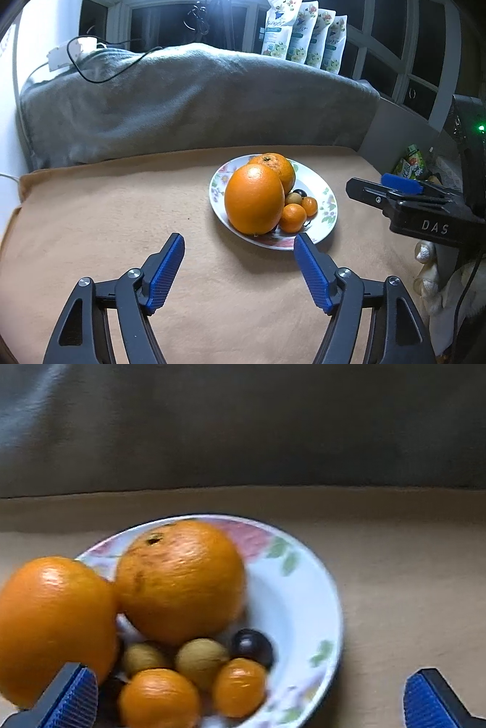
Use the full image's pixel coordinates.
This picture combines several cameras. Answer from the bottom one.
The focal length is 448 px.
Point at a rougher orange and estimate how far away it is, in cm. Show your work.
Location: (181, 582)
Edges: (162, 526), (197, 637)
Size in the image = sqrt((197 - 162)^2 + (637 - 526)^2) = 116 px
Physical size: about 6.1 cm
Distance = focal length * physical size / size in the image = 448 * 6.1 / 116 = 23.6 cm
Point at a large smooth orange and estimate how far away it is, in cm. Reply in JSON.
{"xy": [53, 627], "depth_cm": 17.6}
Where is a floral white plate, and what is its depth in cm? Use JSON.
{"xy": [303, 595], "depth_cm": 24.1}
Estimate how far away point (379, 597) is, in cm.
25.6
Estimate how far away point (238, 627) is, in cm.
25.3
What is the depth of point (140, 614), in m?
0.220
